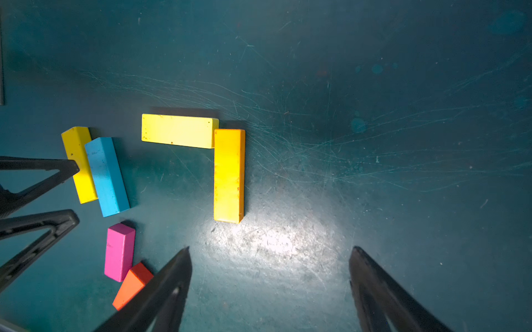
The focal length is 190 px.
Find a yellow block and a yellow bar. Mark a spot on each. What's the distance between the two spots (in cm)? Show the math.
Yellow block: pixel (230, 139), depth ≈ 18.4 cm
Yellow bar: pixel (167, 129), depth ≈ 20.1 cm
Offset across the image ≈ 7.2 cm
Depth offset = 20.1 - 18.4 = 1.7 cm
Total distance = √(offset across the image² + depth offset²) = √(7.2² + 1.7²) = 7.4 cm
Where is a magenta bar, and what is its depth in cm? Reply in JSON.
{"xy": [120, 234], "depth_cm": 22.9}
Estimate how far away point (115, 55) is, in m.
0.231
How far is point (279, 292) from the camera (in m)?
0.192
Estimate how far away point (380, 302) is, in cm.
7.2
